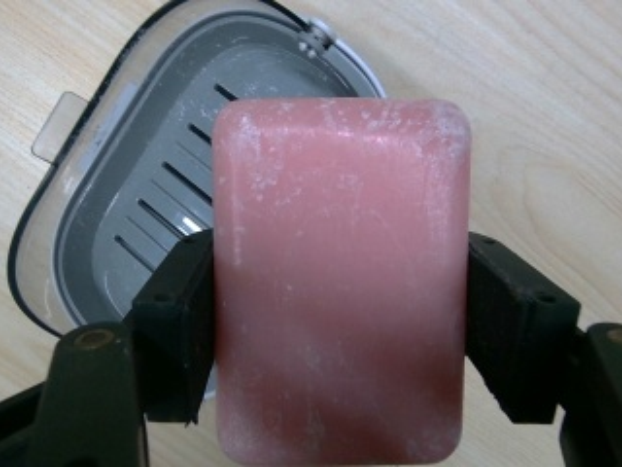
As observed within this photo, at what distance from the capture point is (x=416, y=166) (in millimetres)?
79

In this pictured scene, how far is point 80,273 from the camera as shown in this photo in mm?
147

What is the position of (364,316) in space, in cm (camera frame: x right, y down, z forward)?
(1.0, 1.6, 8.2)

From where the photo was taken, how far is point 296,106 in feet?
0.264

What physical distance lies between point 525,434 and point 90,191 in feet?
0.704

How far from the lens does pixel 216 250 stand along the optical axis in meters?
0.085

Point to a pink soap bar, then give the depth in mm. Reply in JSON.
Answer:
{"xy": [341, 283], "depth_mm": 81}

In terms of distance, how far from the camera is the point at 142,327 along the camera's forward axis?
7.0 cm

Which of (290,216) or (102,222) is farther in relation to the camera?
(102,222)

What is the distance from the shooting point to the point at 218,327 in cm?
8.6

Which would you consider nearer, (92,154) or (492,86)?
(92,154)

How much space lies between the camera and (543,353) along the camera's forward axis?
0.237ft

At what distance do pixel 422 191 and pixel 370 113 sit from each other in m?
0.018

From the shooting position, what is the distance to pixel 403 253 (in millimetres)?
81

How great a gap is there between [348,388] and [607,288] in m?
0.162

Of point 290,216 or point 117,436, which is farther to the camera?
point 290,216

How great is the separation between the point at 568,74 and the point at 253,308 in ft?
0.542

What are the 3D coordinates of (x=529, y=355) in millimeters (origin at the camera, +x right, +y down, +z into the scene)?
(37, 21, 72)

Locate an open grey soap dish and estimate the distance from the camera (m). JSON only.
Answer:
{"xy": [129, 195], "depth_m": 0.150}
